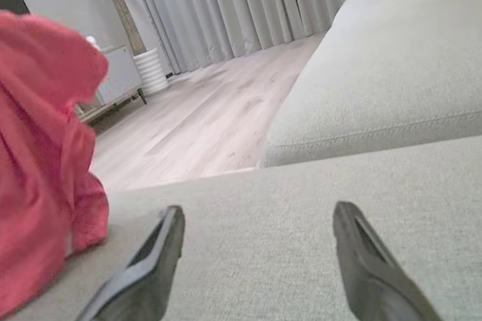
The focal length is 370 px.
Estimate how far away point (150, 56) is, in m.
3.18
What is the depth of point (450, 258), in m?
0.20
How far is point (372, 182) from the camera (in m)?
0.30
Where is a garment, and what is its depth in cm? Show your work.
Pixel: (5, 164)
Edges: (10, 12), (10, 313)
Span in the image = 313 − 12 = 301 px
Real span ≈ 25.4 cm
Depth = focal length × real span ÷ span in the image = 370 × 25.4 ÷ 301 = 31.2 cm
